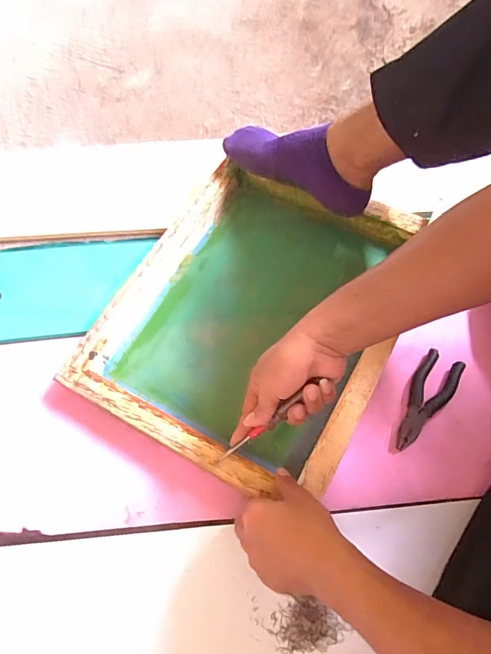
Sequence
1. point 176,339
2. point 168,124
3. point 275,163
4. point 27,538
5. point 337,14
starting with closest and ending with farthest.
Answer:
1. point 27,538
2. point 176,339
3. point 275,163
4. point 168,124
5. point 337,14

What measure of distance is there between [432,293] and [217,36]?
821 millimetres

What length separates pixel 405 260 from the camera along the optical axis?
0.38 metres

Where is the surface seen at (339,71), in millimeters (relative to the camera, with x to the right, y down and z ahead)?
(186, -492, 882)

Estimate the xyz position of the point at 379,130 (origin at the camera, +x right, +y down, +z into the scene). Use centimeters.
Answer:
(16.5, -23.5, 54.4)

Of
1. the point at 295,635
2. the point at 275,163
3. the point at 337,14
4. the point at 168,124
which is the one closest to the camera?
the point at 295,635

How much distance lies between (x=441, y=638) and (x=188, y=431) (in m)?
0.32

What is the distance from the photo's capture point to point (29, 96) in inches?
34.98

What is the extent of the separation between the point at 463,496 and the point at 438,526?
0.156 ft

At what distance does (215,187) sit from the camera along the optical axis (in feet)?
2.26

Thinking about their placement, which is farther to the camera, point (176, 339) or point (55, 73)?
point (55, 73)

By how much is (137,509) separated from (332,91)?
0.81 metres

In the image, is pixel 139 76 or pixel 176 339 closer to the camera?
pixel 176 339

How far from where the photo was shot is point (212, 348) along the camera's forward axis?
607 mm

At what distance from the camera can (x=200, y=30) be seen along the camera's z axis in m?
0.94

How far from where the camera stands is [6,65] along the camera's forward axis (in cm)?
90.9

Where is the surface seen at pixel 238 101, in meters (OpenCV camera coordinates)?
(-0.012, -0.411, 0.836)

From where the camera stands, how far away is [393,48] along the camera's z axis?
0.91m

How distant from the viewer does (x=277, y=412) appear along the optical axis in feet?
1.50

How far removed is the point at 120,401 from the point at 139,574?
207 mm

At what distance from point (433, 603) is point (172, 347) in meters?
0.42

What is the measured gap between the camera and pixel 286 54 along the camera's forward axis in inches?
35.46

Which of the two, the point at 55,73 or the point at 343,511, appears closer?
the point at 343,511
